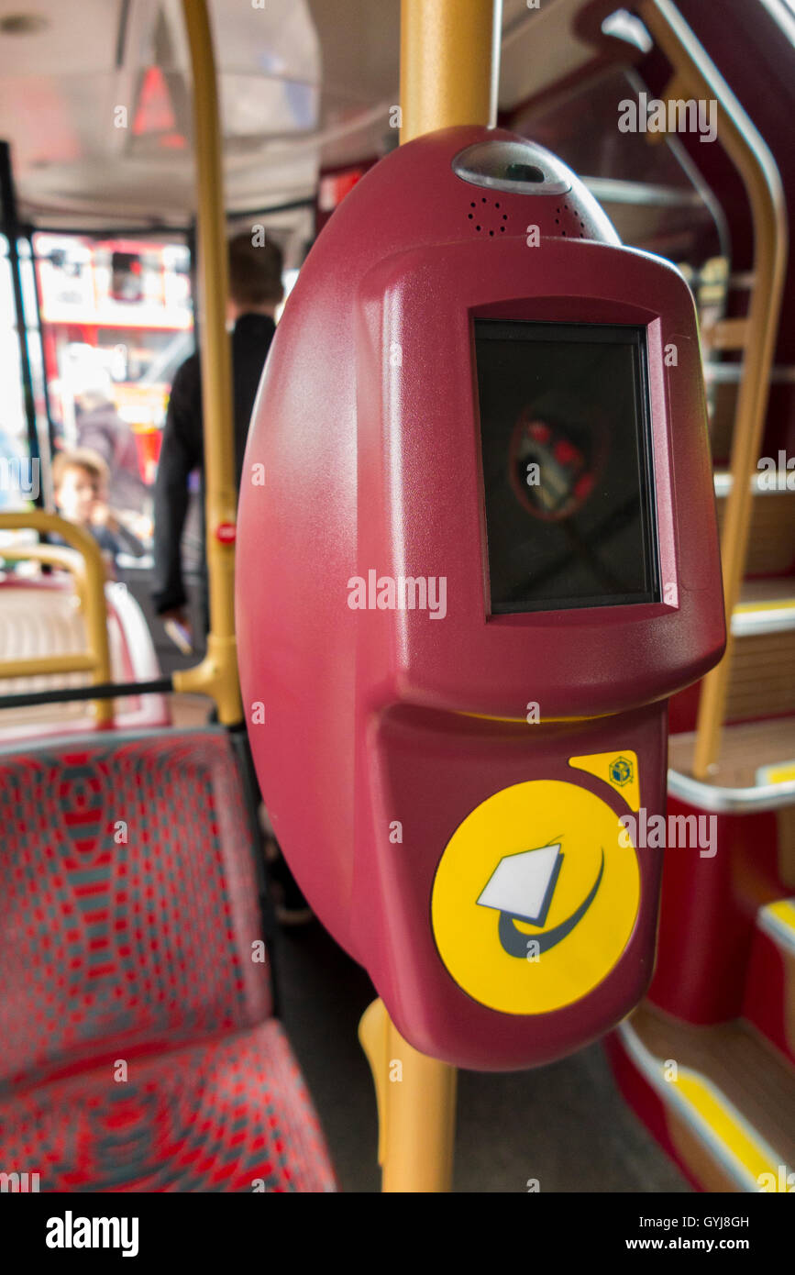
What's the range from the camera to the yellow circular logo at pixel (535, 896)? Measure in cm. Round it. 41 centimeters
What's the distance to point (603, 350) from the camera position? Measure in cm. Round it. 39 centimeters
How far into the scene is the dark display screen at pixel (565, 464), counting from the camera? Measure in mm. 391 millimeters
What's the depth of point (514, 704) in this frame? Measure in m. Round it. 0.36 meters
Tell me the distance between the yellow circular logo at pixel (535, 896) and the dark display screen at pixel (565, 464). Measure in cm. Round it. 16 centimeters
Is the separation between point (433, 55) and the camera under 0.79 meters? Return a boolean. true
